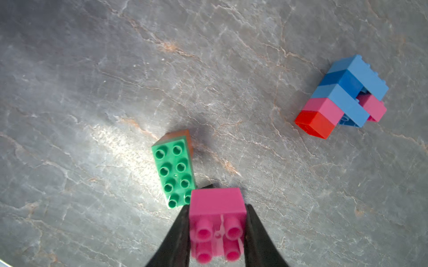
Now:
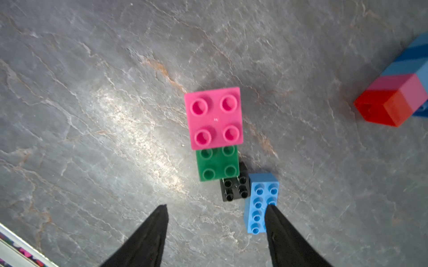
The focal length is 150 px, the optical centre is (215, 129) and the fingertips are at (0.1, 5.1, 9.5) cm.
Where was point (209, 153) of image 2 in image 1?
[170, 188]
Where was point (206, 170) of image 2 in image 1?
[169, 200]
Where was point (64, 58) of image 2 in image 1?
[57, 128]
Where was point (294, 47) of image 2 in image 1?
[235, 88]
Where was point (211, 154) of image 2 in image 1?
[172, 188]
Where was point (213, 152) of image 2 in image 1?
[173, 186]
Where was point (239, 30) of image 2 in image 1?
[189, 84]
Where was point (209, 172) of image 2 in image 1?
[172, 202]
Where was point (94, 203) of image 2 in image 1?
[92, 239]
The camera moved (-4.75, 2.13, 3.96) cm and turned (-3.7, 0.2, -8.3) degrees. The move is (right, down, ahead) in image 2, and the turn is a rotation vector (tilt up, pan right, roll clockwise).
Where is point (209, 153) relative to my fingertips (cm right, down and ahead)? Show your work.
Match in image 1: (170, 188)
Lens distortion: small
Corrected for the turn = (170, 188) rotated by (3.7, -0.2, 8.3) degrees = (163, 170)
Parallax in x = 163 - 209 = -46 px
Pixels from centre = 163 - 215 = -52 px
Depth = (focal length * move right - pixels from centre * move ahead) / parallax = (150 * (-4.75) - (-52) * 3.96) / (-46) = (-712.5 - (-205.92)) / (-46) = -506.58 / (-46) = 11.0 cm
Right of the camera ~ -0.4 cm
Down from the camera ~ 1.6 cm
Offset = (right, down, depth) - fingertips = (-0.4, 1.6, 11.0) - (0.1, 5.1, 9.5) = (-0.5, -3.5, 1.5) cm
Between the fingers? no
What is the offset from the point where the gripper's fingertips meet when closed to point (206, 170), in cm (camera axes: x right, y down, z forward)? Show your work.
Match in image 1: (169, 200)
Lens distortion: small
Corrected for the turn = (169, 200) rotated by (3.7, -0.2, 8.3) degrees = (161, 181)
Parallax in x = 161 - 206 = -45 px
Pixels from centre = 161 - 215 = -54 px
Depth = (focal length * move right - pixels from centre * move ahead) / parallax = (150 * (-4.75) - (-54) * 3.96) / (-45) = (-712.5 - (-213.84)) / (-45) = -498.66 / (-45) = 11.1 cm
Right of the camera ~ -0.6 cm
Down from the camera ~ 2.8 cm
Offset = (right, down, depth) - fingertips = (-0.6, 2.8, 11.1) - (0.1, 5.1, 9.5) = (-0.7, -2.3, 1.6) cm
Between the fingers? no
